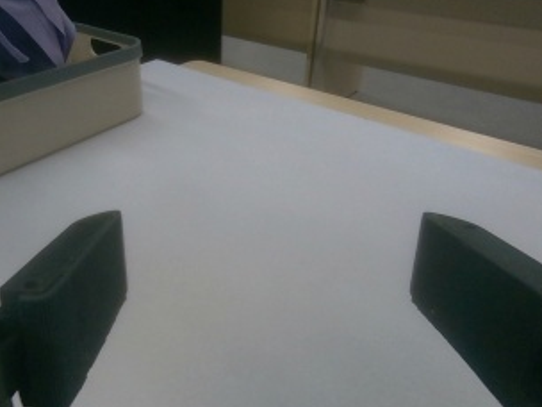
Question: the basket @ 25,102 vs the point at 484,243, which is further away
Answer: The basket @ 25,102.

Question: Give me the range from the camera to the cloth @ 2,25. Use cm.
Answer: Approx. 35.4 cm.

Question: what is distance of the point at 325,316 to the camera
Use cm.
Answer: Approx. 26.4 cm.

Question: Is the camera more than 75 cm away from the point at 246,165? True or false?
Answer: False.

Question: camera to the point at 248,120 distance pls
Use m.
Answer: Approx. 0.494 m.

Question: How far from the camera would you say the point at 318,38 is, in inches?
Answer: Approx. 44.3 in.

